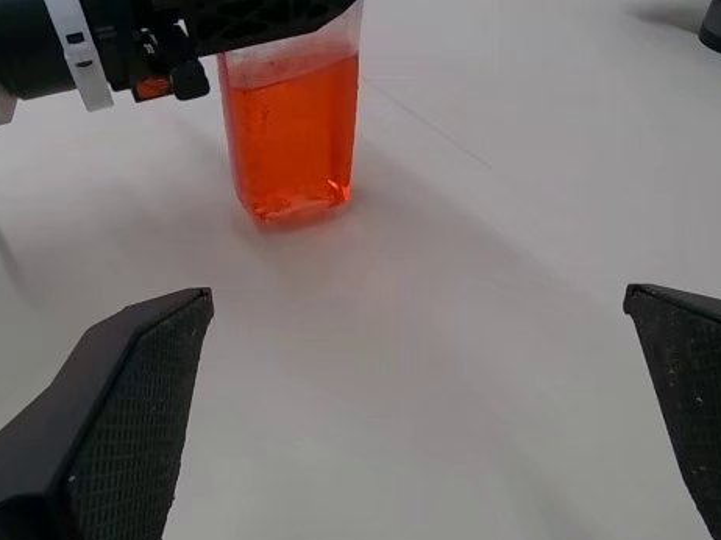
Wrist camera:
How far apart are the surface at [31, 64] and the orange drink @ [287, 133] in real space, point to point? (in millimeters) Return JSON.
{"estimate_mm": 105}
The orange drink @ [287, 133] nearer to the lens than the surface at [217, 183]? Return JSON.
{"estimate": true}
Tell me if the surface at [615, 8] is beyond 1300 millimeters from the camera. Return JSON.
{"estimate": false}
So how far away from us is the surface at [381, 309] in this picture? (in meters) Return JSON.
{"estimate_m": 0.272}
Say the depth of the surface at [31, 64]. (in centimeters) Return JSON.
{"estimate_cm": 21.0}
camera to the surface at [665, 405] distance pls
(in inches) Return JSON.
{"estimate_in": 3.7}
